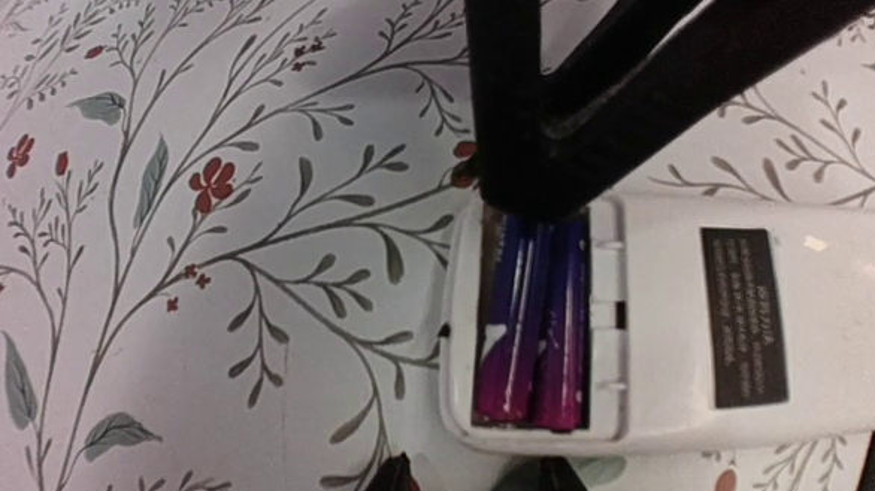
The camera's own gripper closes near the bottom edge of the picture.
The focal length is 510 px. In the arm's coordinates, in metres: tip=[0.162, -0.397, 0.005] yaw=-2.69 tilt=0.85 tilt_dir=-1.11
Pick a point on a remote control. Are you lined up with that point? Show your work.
Remote control: pixel (853, 317)
Where the gripper would land if lowered straight down: (475, 476)
Error right in the image ≈ 0.082 m
Error up in the image ≈ 0.026 m
Image right, in the arm's axes = (cos(yaw), sin(yaw)) = (cos(-2.69), sin(-2.69)) = (-0.900, -0.436)
Image up, in the arm's axes = (-sin(yaw), cos(yaw)) = (0.436, -0.900)
Move = error right × image right + error up × image up = 0.082 × (-0.900, -0.436) + 0.026 × (0.436, -0.900) = (-0.062, -0.059) m
New position = tip + move = (0.162, -0.397) + (-0.062, -0.059) = (0.100, -0.456) m
Length of the move = √((-0.062)² + (-0.059)²) = 0.086 m
Lined up (within 0.02 m)? 0.086 ≥ 0.02, so no
